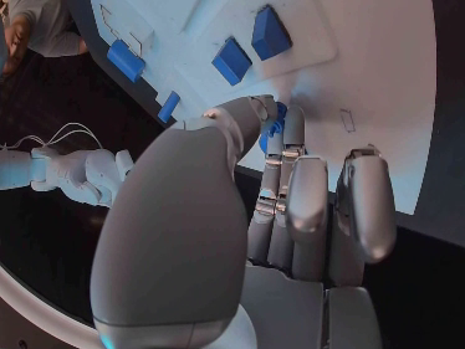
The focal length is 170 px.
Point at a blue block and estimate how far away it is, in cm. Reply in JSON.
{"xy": [269, 36], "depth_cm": 7.4}
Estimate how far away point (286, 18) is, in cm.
7.2
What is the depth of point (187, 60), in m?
0.17
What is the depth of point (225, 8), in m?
0.09
